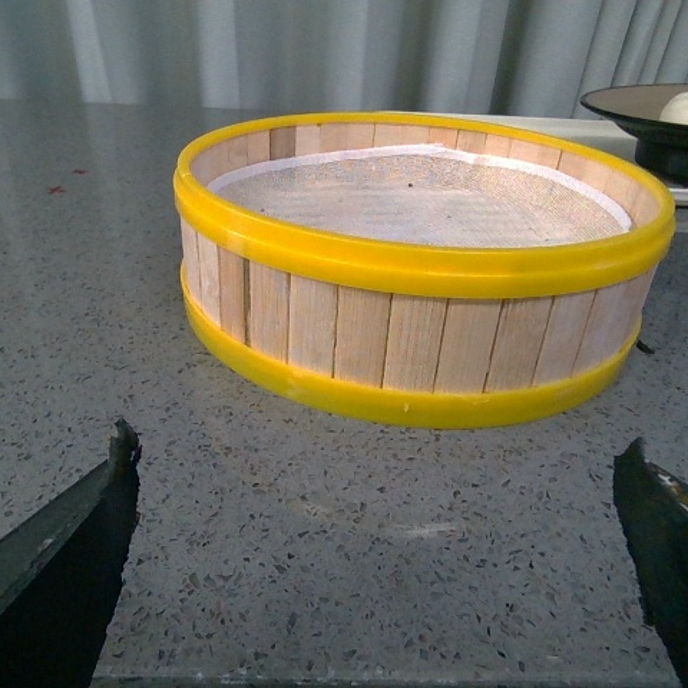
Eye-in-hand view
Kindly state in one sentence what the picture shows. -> The picture shows a round, yellow-rimmed container made of wooden slats on a speckled grey surface, viewed from between two dark gripper fingers.
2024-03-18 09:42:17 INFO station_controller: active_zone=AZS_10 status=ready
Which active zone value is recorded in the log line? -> AZS_10
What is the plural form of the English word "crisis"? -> The plural form of "crisis" is "crises".
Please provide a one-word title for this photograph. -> Basket
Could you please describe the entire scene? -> A round container with wooden slat sides and yellow bands stands on a speckled grey surface, with a pale mesh-like material inside it. A dark, shallow dish holding a white object is partly visible at the right, and pale curtain-like folds hang in the background. Dark gripper fingers appear at the lower left and right edges.
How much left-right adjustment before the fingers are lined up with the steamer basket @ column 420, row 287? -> It comes to 2.2 cm to the right.
